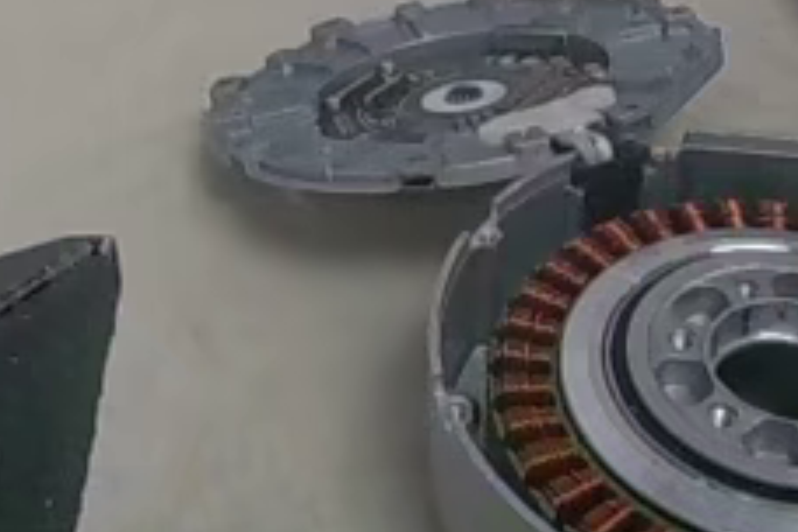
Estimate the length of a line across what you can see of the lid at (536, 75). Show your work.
True span ≈ 7.4 cm
Endpoints: (214, 146), (720, 35)
Span in pixels = √((720 - 214)² + (146 - 35)²) = 518 px
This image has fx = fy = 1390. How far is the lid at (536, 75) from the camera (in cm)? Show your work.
Distance from the camera = focal length · true span / span in pixels = 1390 · 7.4 / 518 = 19.9 cm
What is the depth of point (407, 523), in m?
0.150
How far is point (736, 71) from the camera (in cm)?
22.4
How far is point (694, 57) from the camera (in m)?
0.195
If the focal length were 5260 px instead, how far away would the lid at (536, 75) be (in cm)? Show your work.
Distance from the camera = focal length · true span / span in pixels = 5260 · 7.4 / 518 = 75.1 cm
